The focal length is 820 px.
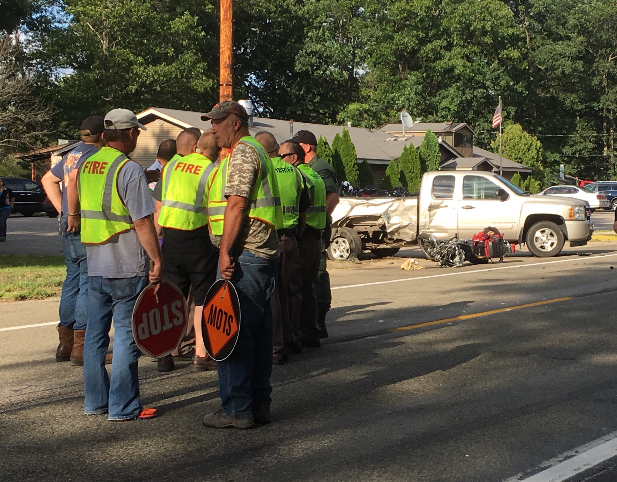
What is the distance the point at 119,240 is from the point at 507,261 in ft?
44.1

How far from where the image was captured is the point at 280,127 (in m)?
43.6

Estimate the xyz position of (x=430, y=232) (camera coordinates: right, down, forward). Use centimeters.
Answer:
(267, -18, 1803)

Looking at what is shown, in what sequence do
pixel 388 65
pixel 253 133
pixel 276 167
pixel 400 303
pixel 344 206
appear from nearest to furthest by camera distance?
pixel 276 167, pixel 400 303, pixel 344 206, pixel 253 133, pixel 388 65

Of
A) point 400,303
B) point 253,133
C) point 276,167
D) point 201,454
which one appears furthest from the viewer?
point 253,133

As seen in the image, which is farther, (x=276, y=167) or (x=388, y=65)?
(x=388, y=65)

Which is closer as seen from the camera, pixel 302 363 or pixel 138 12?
pixel 302 363

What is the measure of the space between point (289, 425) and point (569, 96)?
238 ft

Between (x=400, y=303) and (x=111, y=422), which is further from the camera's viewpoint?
(x=400, y=303)

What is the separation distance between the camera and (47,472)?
4668 mm

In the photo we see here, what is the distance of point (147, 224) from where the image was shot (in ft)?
18.0

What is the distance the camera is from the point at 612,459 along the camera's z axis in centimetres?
479

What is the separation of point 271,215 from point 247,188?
31 centimetres

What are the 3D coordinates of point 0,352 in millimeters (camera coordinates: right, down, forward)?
(-3017, 1095, 8062)

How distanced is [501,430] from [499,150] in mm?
56296

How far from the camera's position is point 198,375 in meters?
7.08

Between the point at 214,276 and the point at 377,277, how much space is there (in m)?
8.38

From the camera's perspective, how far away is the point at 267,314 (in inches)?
221

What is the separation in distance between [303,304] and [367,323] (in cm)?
178

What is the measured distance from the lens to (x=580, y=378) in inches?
269

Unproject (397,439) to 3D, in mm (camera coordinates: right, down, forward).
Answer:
(567, 1257, 5230)

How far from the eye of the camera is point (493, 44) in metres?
66.1

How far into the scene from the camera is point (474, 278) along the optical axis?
14.4m
